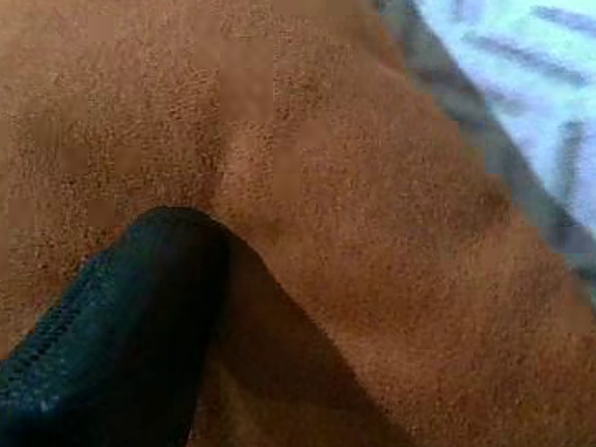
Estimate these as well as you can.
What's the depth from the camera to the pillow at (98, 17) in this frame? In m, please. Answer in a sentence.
The z-distance from the camera to the pillow at (98, 17) is 0.116 metres.
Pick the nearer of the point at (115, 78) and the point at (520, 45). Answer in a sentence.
Of the point at (115, 78) and the point at (520, 45), the lower depth value goes to the point at (115, 78).
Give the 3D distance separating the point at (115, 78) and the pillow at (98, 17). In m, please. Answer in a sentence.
The real-world distance between the point at (115, 78) and the pillow at (98, 17) is approximately 0.013 metres.
